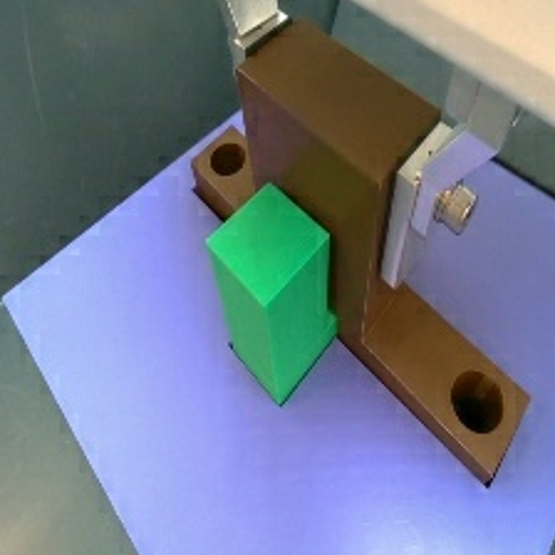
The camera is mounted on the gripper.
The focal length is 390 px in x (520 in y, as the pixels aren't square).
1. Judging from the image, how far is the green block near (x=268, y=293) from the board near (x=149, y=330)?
Roughly 8.3 cm
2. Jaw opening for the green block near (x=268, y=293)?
Roughly 6.1 cm
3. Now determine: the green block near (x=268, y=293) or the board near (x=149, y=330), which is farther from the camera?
The board
